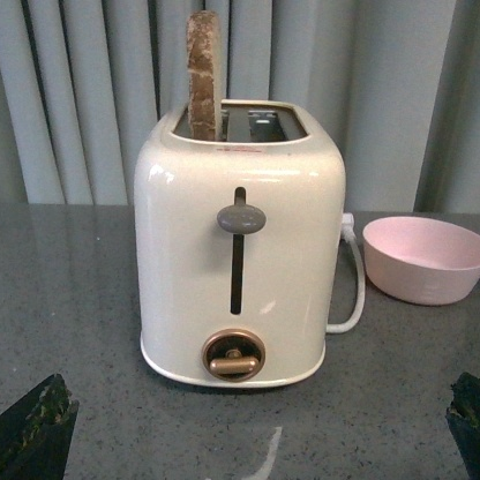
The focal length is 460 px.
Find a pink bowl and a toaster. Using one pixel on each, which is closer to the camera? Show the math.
Pink bowl: pixel (405, 264), depth ~ 39.0 cm
Toaster: pixel (239, 212), depth ~ 22.4 cm
Comparison: 22.4 < 39.0
Closer to the camera: toaster
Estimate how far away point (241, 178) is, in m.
0.237
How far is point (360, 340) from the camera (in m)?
0.364
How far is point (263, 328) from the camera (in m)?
0.277
